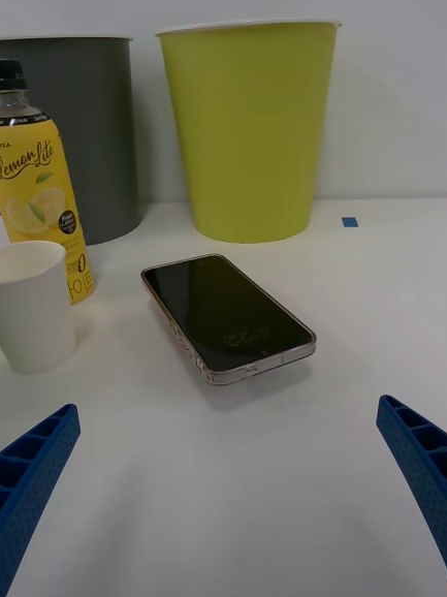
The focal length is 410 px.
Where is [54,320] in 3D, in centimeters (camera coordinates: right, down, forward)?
(-12.3, 1.6, 29.5)

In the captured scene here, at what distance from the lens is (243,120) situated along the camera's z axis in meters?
0.420

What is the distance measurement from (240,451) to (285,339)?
75mm

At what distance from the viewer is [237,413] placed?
0.864 feet

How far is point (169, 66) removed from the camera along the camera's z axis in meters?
0.429

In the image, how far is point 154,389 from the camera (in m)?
0.285

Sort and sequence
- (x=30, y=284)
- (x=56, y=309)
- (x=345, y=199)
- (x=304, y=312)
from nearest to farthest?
(x=30, y=284) < (x=56, y=309) < (x=304, y=312) < (x=345, y=199)

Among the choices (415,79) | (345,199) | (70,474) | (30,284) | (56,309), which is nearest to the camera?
(70,474)

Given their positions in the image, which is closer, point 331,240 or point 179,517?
point 179,517

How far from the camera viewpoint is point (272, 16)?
20.22 inches

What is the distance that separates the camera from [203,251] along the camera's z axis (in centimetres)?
48.9

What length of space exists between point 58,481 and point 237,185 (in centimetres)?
34.9

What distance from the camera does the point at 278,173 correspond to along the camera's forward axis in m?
0.458

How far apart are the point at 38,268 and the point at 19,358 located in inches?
2.75

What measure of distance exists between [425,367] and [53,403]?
0.870ft

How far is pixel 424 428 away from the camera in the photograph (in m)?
0.123

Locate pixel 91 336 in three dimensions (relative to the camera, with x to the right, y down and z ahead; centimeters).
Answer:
(-11.2, 3.2, 34.5)

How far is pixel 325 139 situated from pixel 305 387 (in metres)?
0.444

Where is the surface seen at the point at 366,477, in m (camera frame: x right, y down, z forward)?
(0.078, 0.097, 0.218)

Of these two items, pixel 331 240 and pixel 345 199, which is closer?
pixel 331 240

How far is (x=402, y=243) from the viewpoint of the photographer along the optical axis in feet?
1.569

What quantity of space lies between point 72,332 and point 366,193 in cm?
50.2

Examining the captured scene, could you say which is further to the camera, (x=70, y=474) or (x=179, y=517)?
(x=70, y=474)
